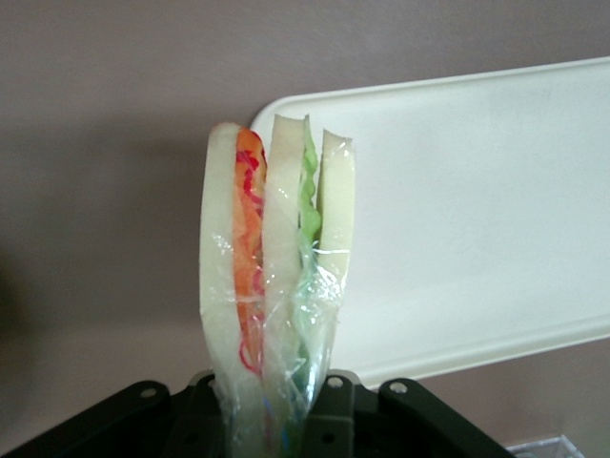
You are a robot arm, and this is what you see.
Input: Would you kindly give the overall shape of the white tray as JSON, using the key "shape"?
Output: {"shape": "rectangle with rounded corners"}
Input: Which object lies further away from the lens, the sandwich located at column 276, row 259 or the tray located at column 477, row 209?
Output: The tray.
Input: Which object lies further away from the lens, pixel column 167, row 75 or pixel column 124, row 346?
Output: Pixel column 124, row 346.
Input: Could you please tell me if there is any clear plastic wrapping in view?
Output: Yes, there is clear plastic wrapping in view.
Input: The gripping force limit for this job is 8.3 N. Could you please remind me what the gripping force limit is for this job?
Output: 8.3 N
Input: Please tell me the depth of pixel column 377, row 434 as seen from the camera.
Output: 106 mm.
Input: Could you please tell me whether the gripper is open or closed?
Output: Closed around an item
